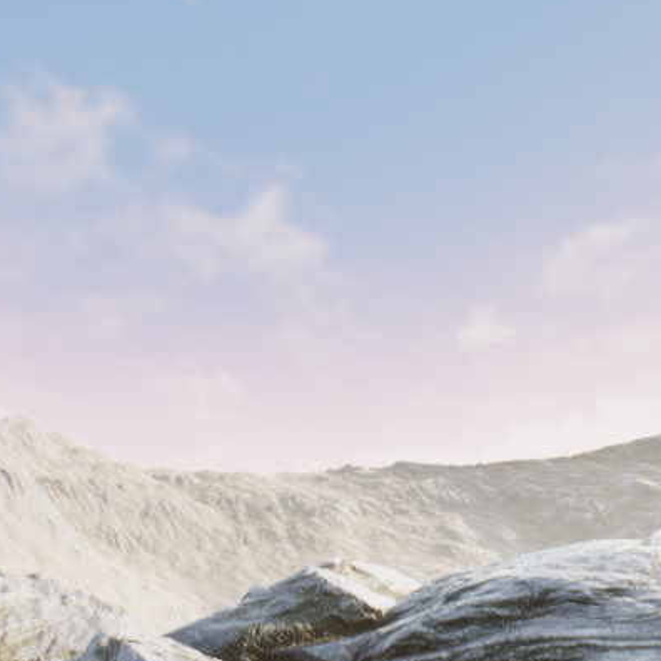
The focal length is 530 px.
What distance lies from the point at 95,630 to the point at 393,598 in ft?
50.1

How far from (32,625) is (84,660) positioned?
10.1 meters

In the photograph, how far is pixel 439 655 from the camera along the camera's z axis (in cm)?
1498

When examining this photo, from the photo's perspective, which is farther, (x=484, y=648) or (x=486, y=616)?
(x=486, y=616)

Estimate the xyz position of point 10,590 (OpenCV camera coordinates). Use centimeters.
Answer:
(-1727, 1403, 2588)

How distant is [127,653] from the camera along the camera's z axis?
16.1 meters

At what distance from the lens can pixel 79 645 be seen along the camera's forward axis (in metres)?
23.2

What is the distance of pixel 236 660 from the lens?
18.3 meters

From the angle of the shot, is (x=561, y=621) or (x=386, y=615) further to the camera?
(x=386, y=615)

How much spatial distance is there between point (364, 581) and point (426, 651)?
9.00 meters

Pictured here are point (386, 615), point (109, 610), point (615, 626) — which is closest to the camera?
point (615, 626)

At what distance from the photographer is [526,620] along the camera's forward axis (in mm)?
15060

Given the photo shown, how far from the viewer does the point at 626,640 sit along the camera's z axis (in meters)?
13.1

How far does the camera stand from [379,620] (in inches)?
805

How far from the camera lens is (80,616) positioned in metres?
25.9

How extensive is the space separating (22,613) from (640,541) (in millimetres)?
27302

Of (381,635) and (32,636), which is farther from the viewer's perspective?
(32,636)

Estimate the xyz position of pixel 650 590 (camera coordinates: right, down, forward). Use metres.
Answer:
(8.45, 7.06, 14.71)

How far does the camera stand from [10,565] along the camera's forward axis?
56.8 meters

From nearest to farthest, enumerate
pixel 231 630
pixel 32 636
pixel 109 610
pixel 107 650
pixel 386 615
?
pixel 107 650 < pixel 231 630 < pixel 386 615 < pixel 32 636 < pixel 109 610

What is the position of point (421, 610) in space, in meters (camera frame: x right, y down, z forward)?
(3.21, 10.27, 19.00)

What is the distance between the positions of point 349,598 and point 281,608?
278 cm

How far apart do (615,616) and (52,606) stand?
85.8 ft
